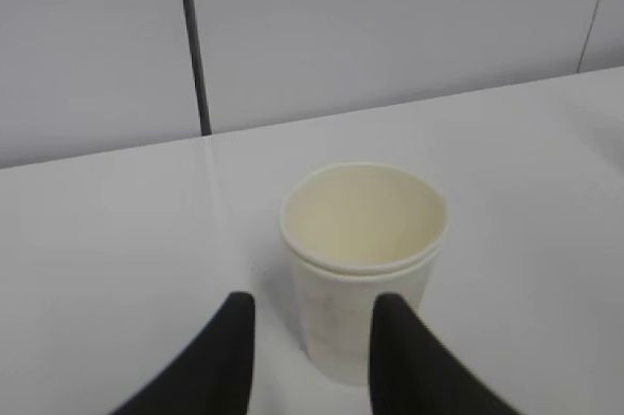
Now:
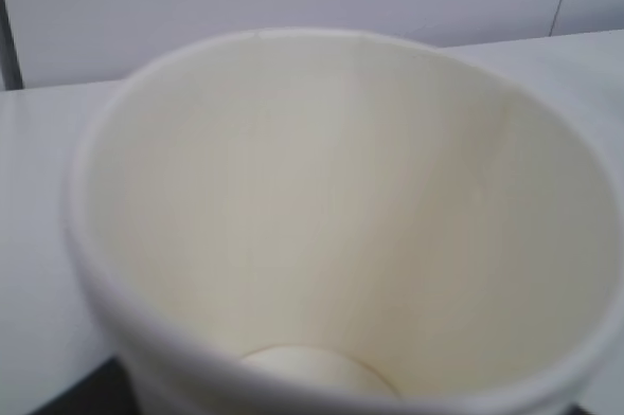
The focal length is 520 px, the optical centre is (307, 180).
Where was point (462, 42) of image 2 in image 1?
[501, 83]
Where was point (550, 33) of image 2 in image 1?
[577, 68]
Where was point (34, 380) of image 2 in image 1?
[256, 287]
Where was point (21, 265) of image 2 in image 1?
[238, 239]
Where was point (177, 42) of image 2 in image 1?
[298, 102]
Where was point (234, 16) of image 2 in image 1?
[333, 83]
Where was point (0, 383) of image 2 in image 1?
[243, 287]
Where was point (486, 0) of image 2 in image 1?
[519, 53]
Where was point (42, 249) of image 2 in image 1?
[246, 232]
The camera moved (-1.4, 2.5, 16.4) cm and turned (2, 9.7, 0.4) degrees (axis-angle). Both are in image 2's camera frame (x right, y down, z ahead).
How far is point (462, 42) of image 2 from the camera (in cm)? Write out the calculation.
In image 1: (501, 83)
Lens distortion: small
Corrected for the turn = (501, 83) rotated by (-2, -9.7, -0.4) degrees = (404, 105)
Parallax in y = 105 − 42 = 63 px
Pixels from centre = 105 − 180 = -75 px
Depth = (focal length × move down − pixels from centre × move ahead) ÷ parallax = (520 × 2.5 − (-75) × 16.4) ÷ 63 = (1300 − (-1230)) ÷ 63 = 2530 ÷ 63 = 40.2 cm
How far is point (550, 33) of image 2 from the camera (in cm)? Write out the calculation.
In image 1: (577, 68)
Lens distortion: small
Corrected for the turn = (577, 68) rotated by (-2, -9.7, -0.4) degrees = (471, 92)
Parallax in x = 471 − 550 = -79 px
Pixels from centre = 471 − 307 = 164 px
Depth = (focal length × move right − pixels from centre × move ahead) ÷ parallax = (520 × (-1.4) − 164 × 16.4) ÷ (-79) = (-728 − 2689.6) ÷ (-79) = -3417.6 ÷ (-79) = 43.3 cm
